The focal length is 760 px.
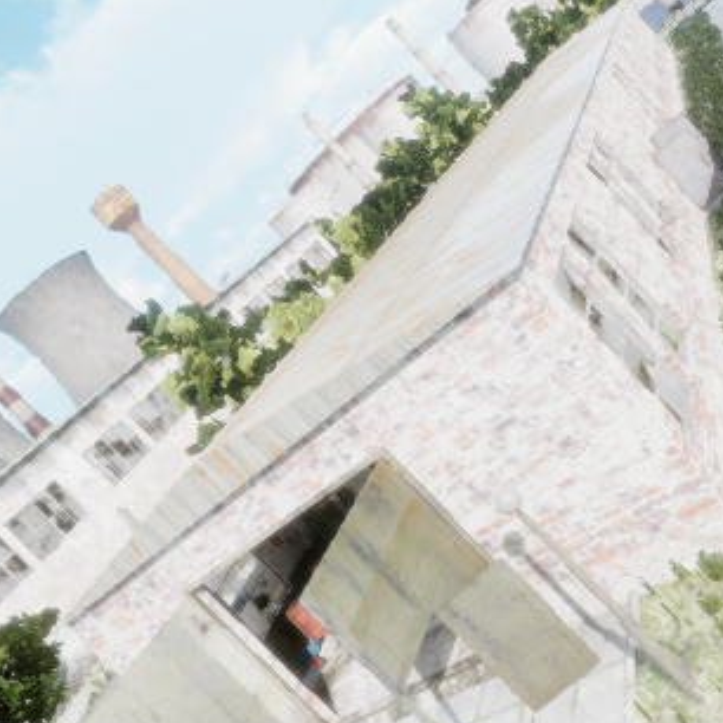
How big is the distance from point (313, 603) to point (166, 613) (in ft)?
22.0

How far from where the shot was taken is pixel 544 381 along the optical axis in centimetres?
1018

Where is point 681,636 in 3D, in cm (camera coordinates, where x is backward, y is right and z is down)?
(-1022, 418, 349)

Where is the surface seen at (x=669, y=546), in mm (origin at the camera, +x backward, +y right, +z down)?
(-10829, 4335, 2517)

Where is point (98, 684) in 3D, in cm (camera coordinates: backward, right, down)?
(-3454, -1096, 1320)

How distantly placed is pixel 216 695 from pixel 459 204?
11.1 meters

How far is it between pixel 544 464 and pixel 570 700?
322 cm

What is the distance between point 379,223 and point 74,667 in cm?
2671

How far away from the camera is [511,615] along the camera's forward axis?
1083cm

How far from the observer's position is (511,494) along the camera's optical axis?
869 cm

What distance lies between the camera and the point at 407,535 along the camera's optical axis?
11.3m

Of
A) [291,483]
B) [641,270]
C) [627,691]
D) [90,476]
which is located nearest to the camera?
[627,691]

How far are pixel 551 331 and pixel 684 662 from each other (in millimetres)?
4407

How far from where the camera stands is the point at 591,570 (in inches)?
452

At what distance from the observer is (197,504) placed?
43.7 feet

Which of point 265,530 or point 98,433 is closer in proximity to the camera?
point 265,530

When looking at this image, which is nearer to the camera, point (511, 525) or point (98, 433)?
point (511, 525)

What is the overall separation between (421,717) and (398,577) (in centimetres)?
167

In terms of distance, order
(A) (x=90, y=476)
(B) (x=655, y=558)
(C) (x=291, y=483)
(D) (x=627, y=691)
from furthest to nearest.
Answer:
(A) (x=90, y=476)
(C) (x=291, y=483)
(B) (x=655, y=558)
(D) (x=627, y=691)

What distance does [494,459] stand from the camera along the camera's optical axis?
11104 millimetres

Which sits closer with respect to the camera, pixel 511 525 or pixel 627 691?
pixel 627 691

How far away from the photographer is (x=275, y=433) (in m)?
12.0

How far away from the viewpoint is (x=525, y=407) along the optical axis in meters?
10.5
